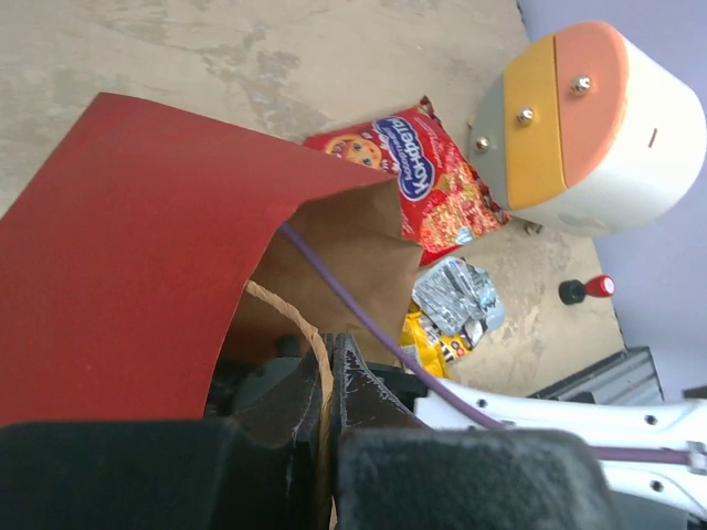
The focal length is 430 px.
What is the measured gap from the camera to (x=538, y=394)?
637 millimetres

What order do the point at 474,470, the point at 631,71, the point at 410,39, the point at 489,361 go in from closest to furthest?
the point at 474,470 < the point at 631,71 < the point at 489,361 < the point at 410,39

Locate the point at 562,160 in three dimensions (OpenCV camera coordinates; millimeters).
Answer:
(234, -124, 490)

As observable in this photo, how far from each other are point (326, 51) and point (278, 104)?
0.392 ft

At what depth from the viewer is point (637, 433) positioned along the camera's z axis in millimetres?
241

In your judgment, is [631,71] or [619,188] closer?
[631,71]

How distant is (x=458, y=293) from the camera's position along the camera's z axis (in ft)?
1.777

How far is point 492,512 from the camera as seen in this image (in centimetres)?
3.0

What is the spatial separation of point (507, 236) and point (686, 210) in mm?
301

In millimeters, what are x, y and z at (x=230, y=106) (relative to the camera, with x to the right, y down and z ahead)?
(-150, -189, 498)

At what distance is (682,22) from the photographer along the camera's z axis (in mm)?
654

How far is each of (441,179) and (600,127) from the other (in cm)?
18.8

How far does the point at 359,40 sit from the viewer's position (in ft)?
2.013

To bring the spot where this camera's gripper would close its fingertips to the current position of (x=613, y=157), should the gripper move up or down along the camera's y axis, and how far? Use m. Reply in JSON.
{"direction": "up", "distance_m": 0.144}

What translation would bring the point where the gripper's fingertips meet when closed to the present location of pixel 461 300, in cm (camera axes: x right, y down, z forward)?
(13.3, 1.4, 37.7)

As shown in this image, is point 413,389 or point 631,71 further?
point 631,71

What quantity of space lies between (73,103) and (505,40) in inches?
27.87

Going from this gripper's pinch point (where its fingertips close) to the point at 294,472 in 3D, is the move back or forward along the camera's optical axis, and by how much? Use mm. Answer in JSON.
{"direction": "back", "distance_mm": 100}

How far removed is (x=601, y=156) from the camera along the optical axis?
45.2cm

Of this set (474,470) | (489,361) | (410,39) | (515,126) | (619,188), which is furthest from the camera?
(410,39)

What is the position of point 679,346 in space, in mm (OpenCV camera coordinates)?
(556, 134, 736)

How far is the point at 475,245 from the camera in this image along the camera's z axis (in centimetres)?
63.7

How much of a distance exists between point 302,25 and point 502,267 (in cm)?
44.5

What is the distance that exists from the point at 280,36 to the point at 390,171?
23.5 centimetres

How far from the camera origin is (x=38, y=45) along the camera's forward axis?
1.360ft

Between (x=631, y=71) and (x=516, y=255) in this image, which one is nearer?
(x=631, y=71)

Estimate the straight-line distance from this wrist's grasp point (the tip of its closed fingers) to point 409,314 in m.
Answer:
0.377
